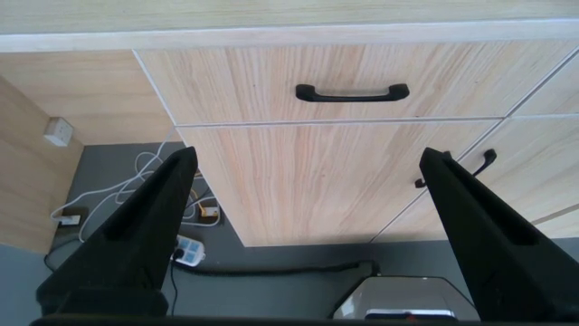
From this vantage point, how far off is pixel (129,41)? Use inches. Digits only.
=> 11.0
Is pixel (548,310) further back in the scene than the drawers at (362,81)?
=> no
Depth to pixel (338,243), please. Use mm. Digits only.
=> 1043
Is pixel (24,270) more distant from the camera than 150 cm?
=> no
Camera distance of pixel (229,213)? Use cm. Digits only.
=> 71.3
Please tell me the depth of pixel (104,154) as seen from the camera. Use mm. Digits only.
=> 1213
